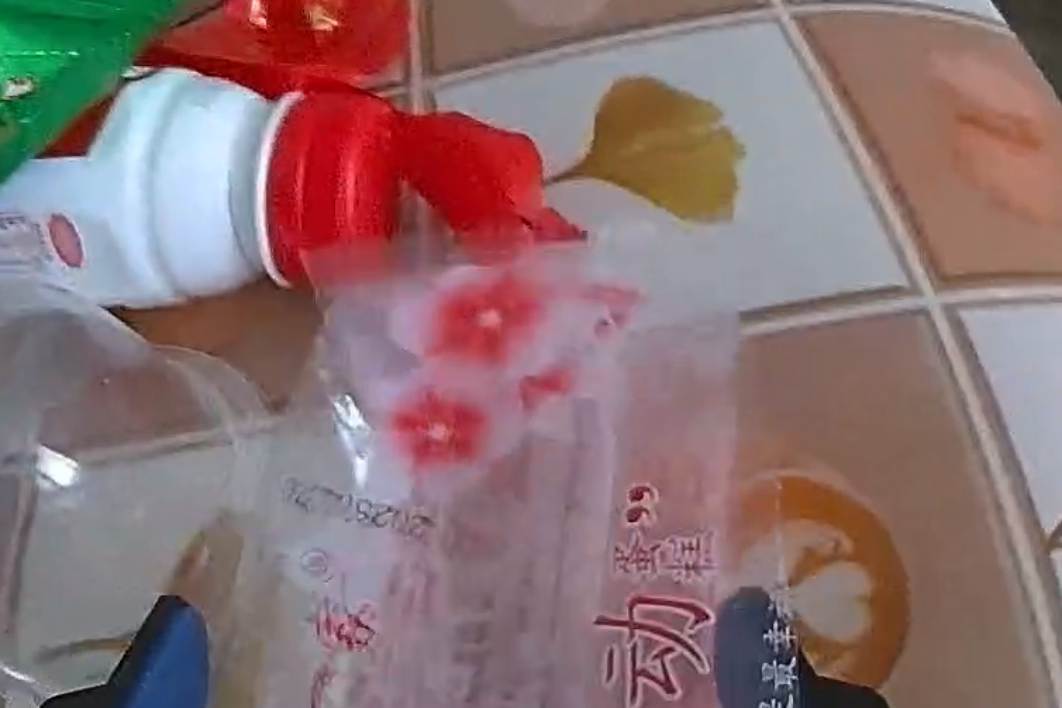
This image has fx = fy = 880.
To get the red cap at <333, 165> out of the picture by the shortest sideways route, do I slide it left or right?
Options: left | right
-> left
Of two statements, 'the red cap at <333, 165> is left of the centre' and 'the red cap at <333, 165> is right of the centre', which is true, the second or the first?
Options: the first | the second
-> the first
